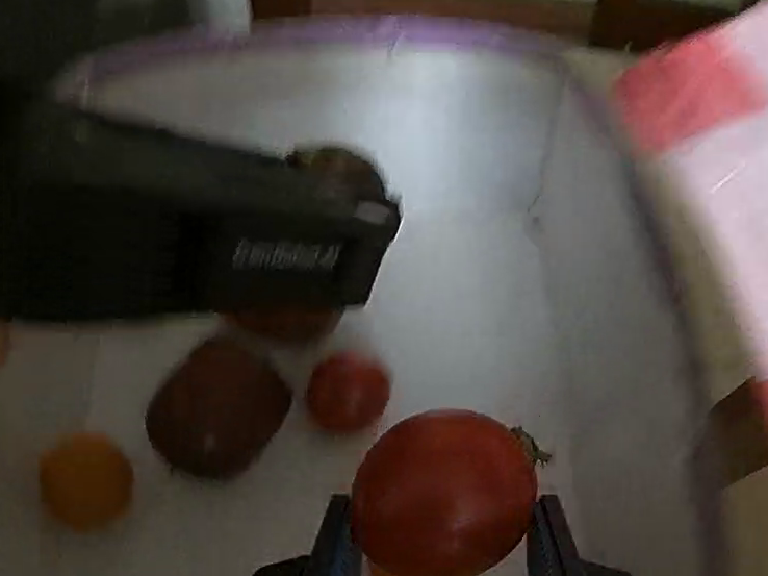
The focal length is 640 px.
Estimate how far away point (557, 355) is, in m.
0.318
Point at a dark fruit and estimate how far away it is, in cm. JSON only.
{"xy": [222, 402], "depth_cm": 24.1}
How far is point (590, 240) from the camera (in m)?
0.282
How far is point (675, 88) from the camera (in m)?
0.142
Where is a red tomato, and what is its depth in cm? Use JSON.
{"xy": [448, 486], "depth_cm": 10.9}
